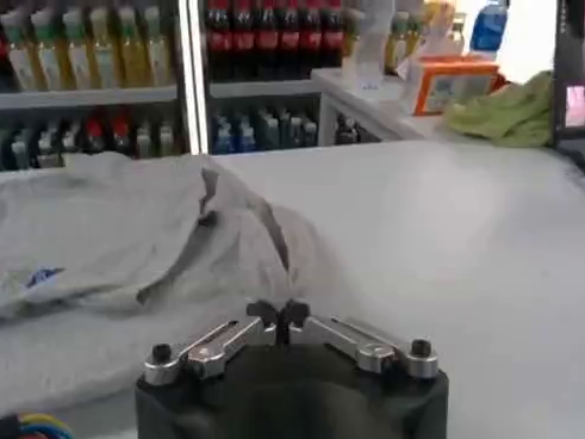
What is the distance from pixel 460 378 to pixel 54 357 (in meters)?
0.253

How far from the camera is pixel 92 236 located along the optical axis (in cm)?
32.9

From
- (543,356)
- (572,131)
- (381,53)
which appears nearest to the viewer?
(543,356)

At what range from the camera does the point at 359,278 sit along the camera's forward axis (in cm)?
32.5

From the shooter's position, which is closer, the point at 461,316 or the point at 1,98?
the point at 461,316

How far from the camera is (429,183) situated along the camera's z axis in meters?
0.480

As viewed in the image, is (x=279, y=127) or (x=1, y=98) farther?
(x=279, y=127)

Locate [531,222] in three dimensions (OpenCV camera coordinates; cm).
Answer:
(24.5, 0.3, 41.3)

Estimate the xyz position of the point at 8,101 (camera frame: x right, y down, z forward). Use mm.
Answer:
(-774, -320, 1008)

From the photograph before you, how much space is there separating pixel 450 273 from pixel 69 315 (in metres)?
0.298

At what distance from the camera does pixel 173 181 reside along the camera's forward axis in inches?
15.77

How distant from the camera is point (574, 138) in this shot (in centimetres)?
59.9

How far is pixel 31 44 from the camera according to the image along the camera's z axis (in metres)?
0.999

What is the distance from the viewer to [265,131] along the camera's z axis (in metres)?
1.281

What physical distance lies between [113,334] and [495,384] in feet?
0.798

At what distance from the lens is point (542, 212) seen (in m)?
0.432

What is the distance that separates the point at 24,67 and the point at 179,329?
1112mm

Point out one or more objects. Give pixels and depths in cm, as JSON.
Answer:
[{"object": "T-shirt", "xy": [62, 240], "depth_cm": 32.1}]
